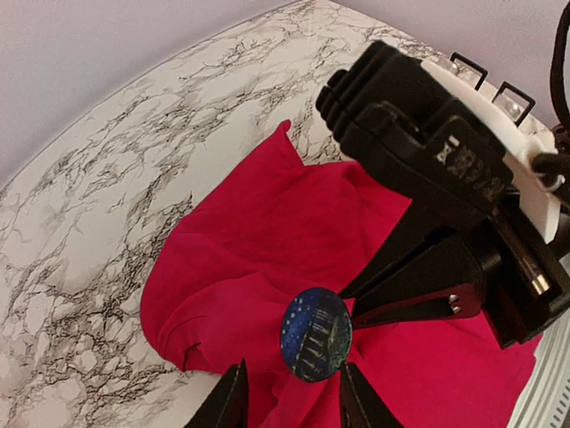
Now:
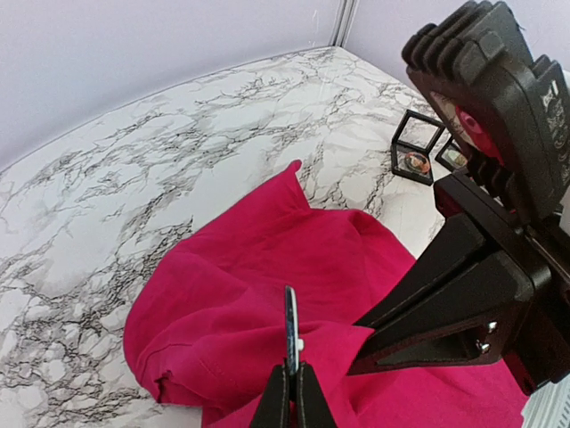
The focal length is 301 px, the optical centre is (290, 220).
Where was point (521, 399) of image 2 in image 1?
[532, 340]
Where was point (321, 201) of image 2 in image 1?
[314, 157]
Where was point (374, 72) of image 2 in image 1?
[358, 18]
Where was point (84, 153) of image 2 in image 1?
[80, 151]
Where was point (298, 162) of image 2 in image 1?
[288, 122]
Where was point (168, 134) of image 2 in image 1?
[157, 115]
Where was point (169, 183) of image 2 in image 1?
[165, 163]
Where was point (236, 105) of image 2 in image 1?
[220, 74]
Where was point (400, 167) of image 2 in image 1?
hidden
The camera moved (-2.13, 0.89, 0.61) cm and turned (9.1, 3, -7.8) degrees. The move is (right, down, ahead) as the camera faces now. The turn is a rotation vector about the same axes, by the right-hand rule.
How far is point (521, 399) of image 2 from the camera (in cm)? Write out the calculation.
Match in image 1: (532, 340)
Lens distortion: too large to triangulate
Depth ≈ 24.0 cm
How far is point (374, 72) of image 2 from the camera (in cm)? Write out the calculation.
Match in image 1: (358, 18)
Lens distortion: too large to triangulate
Depth ≈ 64.9 cm
